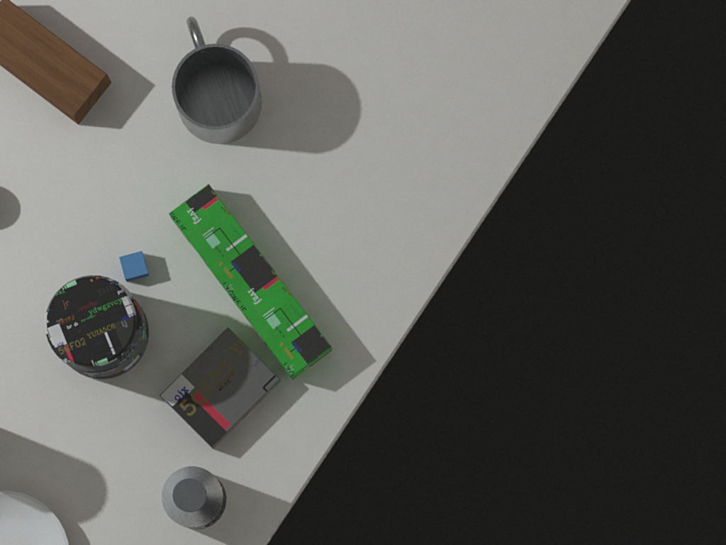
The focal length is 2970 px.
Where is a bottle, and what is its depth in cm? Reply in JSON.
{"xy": [193, 497], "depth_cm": 264.7}
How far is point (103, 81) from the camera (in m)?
2.781
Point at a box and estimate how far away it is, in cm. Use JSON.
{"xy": [250, 282], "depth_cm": 276.4}
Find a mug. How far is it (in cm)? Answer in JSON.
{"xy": [216, 91], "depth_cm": 281.9}
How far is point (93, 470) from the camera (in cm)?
278.3
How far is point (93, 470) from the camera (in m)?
2.783
